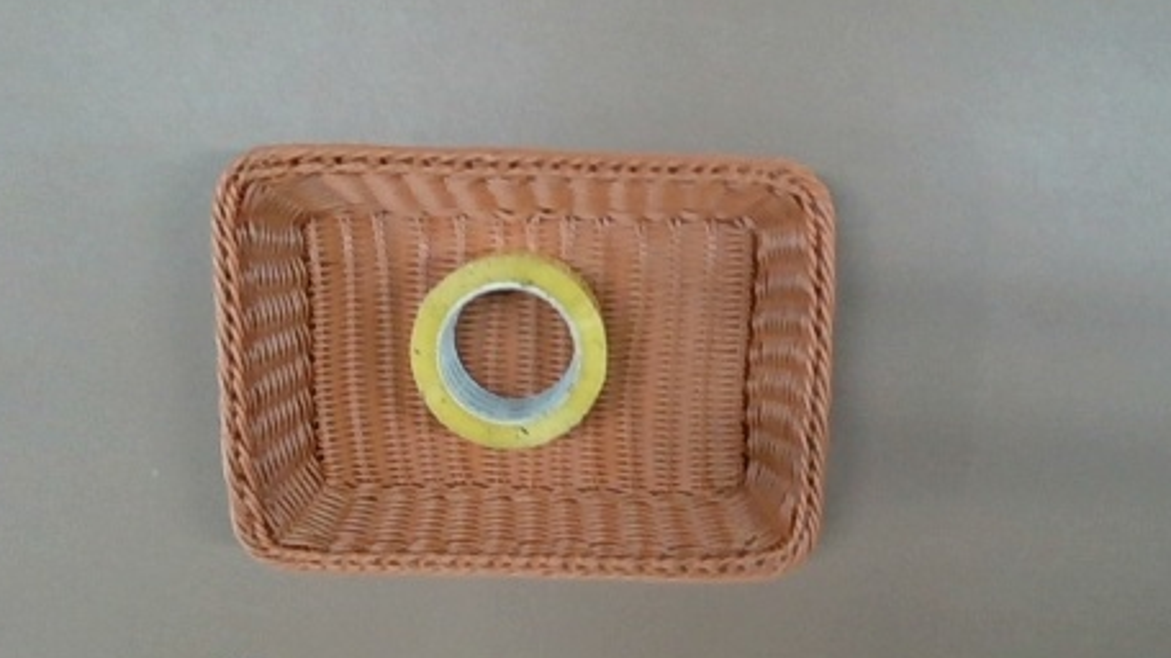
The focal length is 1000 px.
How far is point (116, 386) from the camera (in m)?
0.618
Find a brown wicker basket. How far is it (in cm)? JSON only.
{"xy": [686, 479], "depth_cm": 64.1}
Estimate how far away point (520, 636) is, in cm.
65.6
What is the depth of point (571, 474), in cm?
63.9
